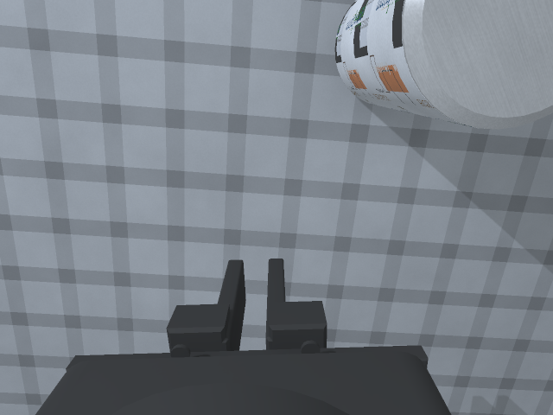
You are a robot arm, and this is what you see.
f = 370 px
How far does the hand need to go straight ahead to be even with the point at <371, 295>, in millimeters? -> roughly 104 millimeters
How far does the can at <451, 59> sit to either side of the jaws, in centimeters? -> right: 5.8 centimeters
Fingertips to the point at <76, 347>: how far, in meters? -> roughly 0.212 meters
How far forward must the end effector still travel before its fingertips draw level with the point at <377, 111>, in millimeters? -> roughly 103 millimeters
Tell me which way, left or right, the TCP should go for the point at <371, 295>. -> right
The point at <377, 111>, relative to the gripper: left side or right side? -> right
